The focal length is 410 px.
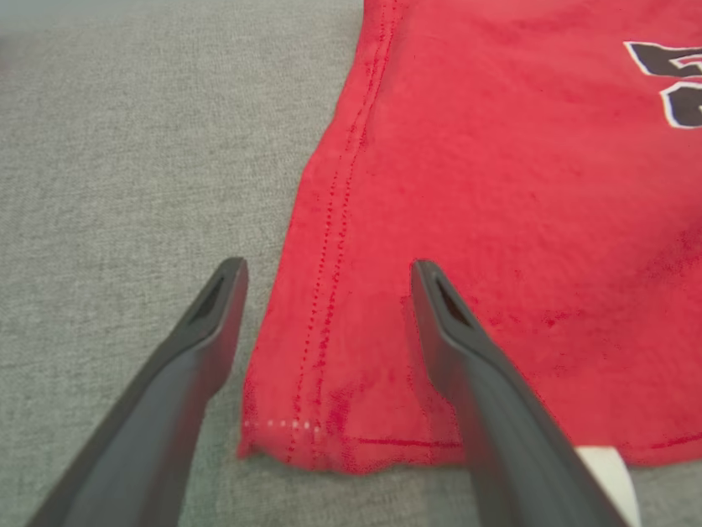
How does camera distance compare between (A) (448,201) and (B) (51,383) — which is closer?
(B) (51,383)

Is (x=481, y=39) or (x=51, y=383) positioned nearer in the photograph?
(x=51, y=383)

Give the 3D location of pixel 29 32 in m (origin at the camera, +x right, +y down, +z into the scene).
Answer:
(-0.191, -0.138, 0.215)

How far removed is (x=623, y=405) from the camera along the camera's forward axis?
0.360 feet

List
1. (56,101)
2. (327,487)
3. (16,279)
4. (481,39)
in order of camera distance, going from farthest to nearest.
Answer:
(481,39) → (56,101) → (16,279) → (327,487)

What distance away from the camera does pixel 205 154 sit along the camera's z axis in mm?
151

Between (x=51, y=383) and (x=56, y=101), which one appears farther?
(x=56, y=101)

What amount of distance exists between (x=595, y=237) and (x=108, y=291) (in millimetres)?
151

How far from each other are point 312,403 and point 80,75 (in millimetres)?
197

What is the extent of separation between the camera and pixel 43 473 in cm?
8.7

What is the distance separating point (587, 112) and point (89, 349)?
0.671ft

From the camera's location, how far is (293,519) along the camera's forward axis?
0.089 metres

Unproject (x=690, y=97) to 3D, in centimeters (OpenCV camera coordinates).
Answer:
(15.0, -7.3, 18.6)

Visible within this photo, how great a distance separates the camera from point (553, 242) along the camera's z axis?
133mm

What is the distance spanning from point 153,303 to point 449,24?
7.13 inches

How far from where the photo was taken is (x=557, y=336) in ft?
0.383

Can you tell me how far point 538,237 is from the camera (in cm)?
13.4

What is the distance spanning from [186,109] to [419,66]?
103 mm

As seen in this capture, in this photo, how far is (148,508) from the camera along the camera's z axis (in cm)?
5.8

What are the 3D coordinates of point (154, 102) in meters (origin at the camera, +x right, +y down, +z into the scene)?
(-0.087, -0.071, 0.170)

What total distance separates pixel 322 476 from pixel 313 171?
9.5 cm

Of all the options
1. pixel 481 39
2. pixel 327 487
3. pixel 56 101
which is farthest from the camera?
pixel 481 39

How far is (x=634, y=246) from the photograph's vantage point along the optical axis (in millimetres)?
133
